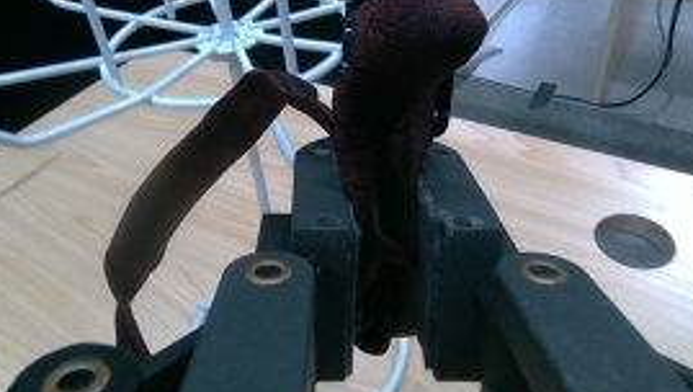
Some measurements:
(1) From the camera, how far is the spot at pixel <601, 83>, in millimetres? No need to be exact.
Solution: 1590
(2) What's the distance to the spot at pixel <573, 277> from the camera position, in millimetres? No need to be exact.
Solution: 70
(3) please estimate depth for the spot at pixel <382, 109>
In millimetres, please. No need to be exact.
Solution: 78
